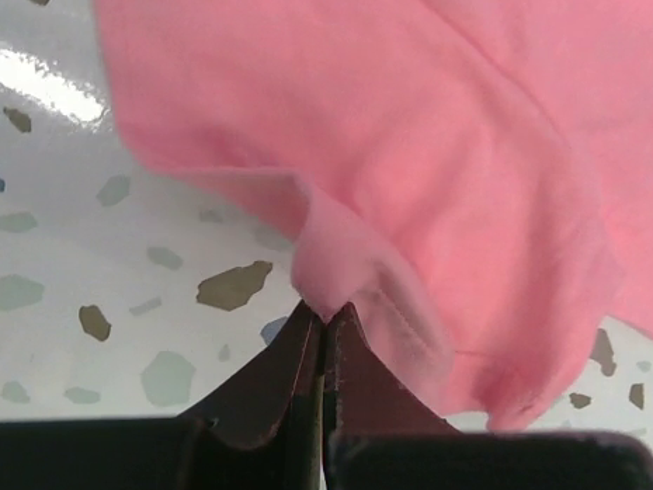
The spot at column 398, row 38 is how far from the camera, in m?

0.16

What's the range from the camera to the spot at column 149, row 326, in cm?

18

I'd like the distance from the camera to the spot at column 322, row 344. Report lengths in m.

0.11

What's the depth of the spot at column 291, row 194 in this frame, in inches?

7

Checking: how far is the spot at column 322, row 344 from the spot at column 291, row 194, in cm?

7

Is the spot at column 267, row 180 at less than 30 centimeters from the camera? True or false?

True

